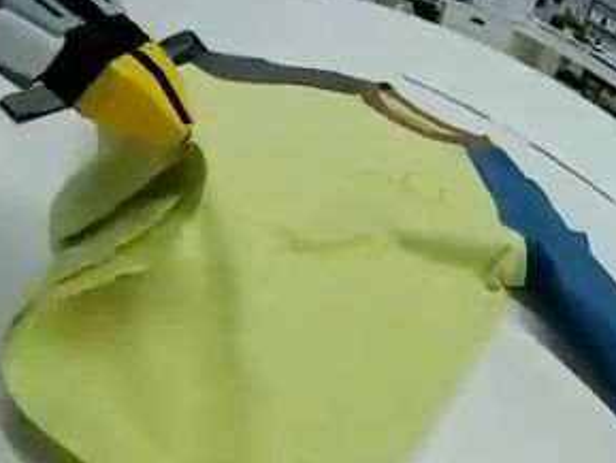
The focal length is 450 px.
depth reading for point x=384, y=436: 16.1 cm.
depth reading for point x=303, y=84: 44.5 cm.
depth reading for point x=43, y=338: 15.9 cm.
depth reading for point x=333, y=120: 37.8 cm.
depth reading for point x=244, y=342: 17.7 cm.
depth reading for point x=50, y=13: 14.1 cm.
distance point x=333, y=120 to point x=303, y=84: 9.1 cm.
lens-to-point x=28, y=92 distance: 38.8 cm.
